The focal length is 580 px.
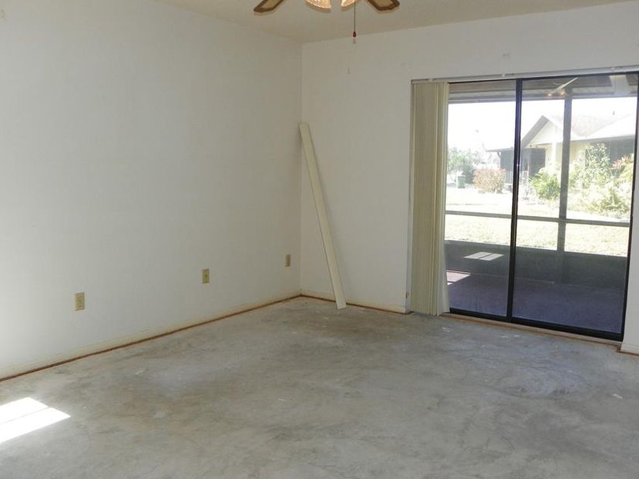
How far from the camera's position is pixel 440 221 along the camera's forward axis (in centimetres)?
499

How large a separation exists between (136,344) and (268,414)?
1.56 m

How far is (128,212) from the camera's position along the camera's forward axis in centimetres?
419

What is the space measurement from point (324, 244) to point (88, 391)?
8.77 feet

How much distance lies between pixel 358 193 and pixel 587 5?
7.83 feet

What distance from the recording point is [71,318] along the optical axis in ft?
12.8

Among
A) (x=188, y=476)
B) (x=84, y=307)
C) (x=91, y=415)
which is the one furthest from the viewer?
(x=84, y=307)

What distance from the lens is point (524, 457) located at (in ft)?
9.01

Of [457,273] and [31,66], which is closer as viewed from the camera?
[31,66]

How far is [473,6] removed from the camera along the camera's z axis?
4.17 m

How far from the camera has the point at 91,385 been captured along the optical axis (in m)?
3.48

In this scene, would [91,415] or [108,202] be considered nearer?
[91,415]

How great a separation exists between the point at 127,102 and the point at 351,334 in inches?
95.4

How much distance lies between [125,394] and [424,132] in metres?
3.17

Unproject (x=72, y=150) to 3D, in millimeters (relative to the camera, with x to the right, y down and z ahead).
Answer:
(-1628, -589, 3797)

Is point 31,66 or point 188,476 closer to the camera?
point 188,476

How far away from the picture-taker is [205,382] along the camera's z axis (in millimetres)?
3576

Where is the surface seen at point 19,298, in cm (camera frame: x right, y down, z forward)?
(-187, 37, 361)

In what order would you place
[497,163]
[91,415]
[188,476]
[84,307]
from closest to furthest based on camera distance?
1. [188,476]
2. [91,415]
3. [84,307]
4. [497,163]

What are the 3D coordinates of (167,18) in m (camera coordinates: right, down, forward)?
(-1.14, -1.66, 4.29)

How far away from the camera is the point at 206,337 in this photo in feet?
14.6

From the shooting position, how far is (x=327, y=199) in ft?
18.4

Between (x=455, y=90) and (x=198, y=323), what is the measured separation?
2.93 m
